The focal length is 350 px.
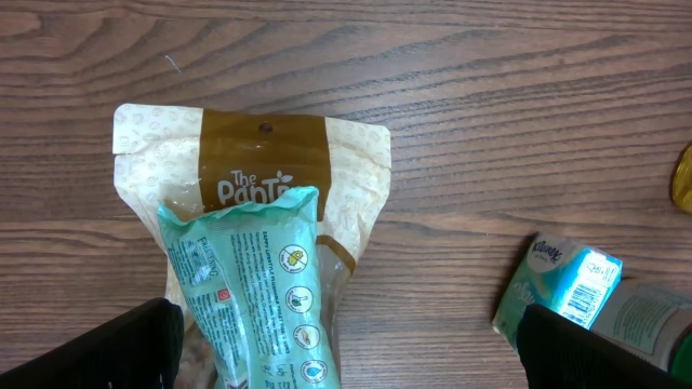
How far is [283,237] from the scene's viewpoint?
0.511 feet

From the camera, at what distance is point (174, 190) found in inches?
7.03

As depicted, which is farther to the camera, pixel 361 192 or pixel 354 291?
pixel 354 291

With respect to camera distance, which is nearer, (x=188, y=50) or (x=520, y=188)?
(x=188, y=50)

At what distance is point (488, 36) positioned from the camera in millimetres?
227

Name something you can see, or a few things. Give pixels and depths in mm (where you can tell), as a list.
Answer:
- yellow bottle (683, 178)
- small pack (541, 283): 208 mm
- teal pouch (261, 303): 160 mm
- barcode (594, 291): 190 mm

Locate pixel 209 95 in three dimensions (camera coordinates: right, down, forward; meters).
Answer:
(-0.085, -0.061, 0.215)

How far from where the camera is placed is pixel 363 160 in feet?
0.688

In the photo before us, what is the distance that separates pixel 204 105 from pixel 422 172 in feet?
0.471

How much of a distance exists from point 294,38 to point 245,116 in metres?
0.059

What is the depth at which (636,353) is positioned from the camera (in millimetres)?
208

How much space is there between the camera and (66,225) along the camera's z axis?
215mm

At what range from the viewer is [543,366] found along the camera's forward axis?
0.085m

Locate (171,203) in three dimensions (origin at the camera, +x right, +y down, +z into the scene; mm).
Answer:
(-90, 4, 179)

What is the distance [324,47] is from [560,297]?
20.2 centimetres

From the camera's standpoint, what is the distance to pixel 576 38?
232mm

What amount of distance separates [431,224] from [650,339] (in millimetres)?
139

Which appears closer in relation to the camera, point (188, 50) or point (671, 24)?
point (188, 50)
